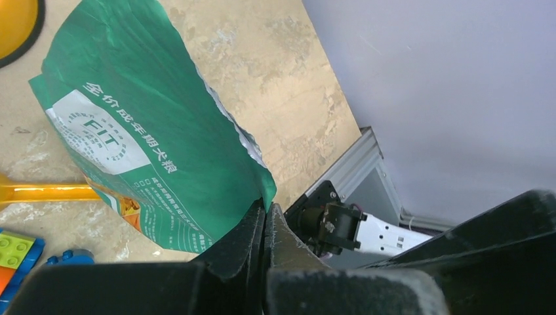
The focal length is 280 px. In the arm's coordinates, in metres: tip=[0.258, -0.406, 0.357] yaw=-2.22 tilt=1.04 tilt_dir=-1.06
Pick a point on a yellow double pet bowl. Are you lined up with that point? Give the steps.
Yellow double pet bowl: at (19, 31)
Spot straight below the gripper: (146, 187)
Gap right in the picture ~ -0.152 m
Gap up in the picture ~ 0.190 m
Picture right, in the arm's axes = (cos(yaw), sin(yaw)) = (cos(-2.22), sin(-2.22)) = (-0.605, -0.797)
Picture up, in the arm's axes = (-sin(yaw), cos(yaw)) = (0.797, -0.605)
Move = gap right * picture right + gap up * picture up = -0.152 * (-0.605, -0.797) + 0.190 * (0.797, -0.605) = (0.243, 0.006) m
Target = tip + move = (0.258, -0.406) + (0.243, 0.006) = (0.501, -0.400) m
Length of the move = sqrt(0.243**2 + 0.006**2) = 0.243 m
Lined up (within 0.02 m)? 0.243 >= 0.02, so no
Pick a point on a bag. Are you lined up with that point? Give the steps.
Bag: at (162, 151)
Spot straight below the gripper: (146, 187)
Gap right in the picture ~ -0.045 m (measured parallel to the ground, though from here the point appears right of the landing spot)
Gap up in the picture ~ 0.029 m
Picture right, in the arm's axes = (cos(yaw), sin(yaw)) = (cos(-2.22), sin(-2.22)) = (-0.605, -0.797)
Picture up, in the arm's axes = (-sin(yaw), cos(yaw)) = (0.797, -0.605)
Move = gap right * picture right + gap up * picture up = -0.045 * (-0.605, -0.797) + 0.029 * (0.797, -0.605) = (0.050, 0.018) m
Target = tip + move = (0.258, -0.406) + (0.050, 0.018) = (0.308, -0.388) m
Length of the move = sqrt(0.050**2 + 0.018**2) = 0.053 m
Lined up (within 0.02 m)? 0.053 >= 0.02, so no
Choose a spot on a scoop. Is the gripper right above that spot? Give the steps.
Scoop: at (16, 191)
Spot straight below the gripper: (146, 187)
Gap right in the picture ~ -0.146 m
Gap up in the picture ~ -0.004 m
Picture right, in the arm's axes = (cos(yaw), sin(yaw)) = (cos(-2.22), sin(-2.22)) = (-0.605, -0.797)
Picture up, in the arm's axes = (-sin(yaw), cos(yaw)) = (0.797, -0.605)
Move = gap right * picture right + gap up * picture up = -0.146 * (-0.605, -0.797) + (-0.004) * (0.797, -0.605) = (0.085, 0.119) m
Target = tip + move = (0.258, -0.406) + (0.085, 0.119) = (0.343, -0.287) m
Length of the move = sqrt(0.085**2 + 0.119**2) = 0.146 m
Lined up (within 0.02 m)? 0.146 >= 0.02, so no
